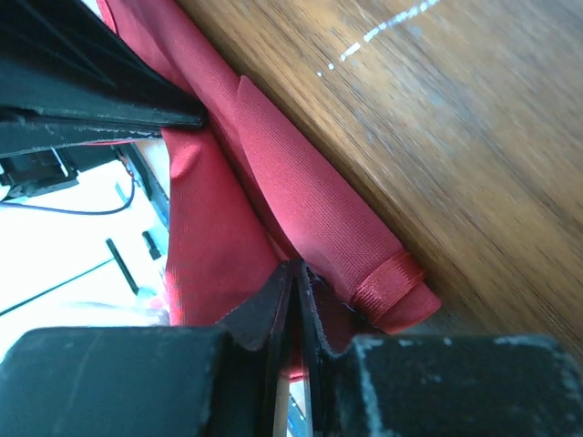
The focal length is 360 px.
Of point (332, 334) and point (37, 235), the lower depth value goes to point (332, 334).
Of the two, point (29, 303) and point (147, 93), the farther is point (29, 303).
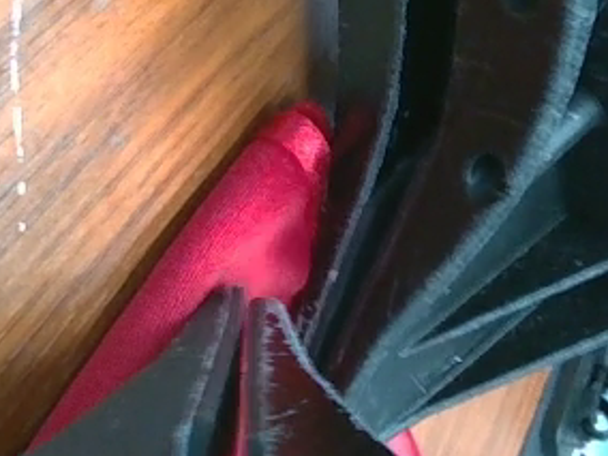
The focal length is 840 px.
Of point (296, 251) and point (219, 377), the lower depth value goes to point (219, 377).
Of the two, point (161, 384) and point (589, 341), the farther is point (589, 341).
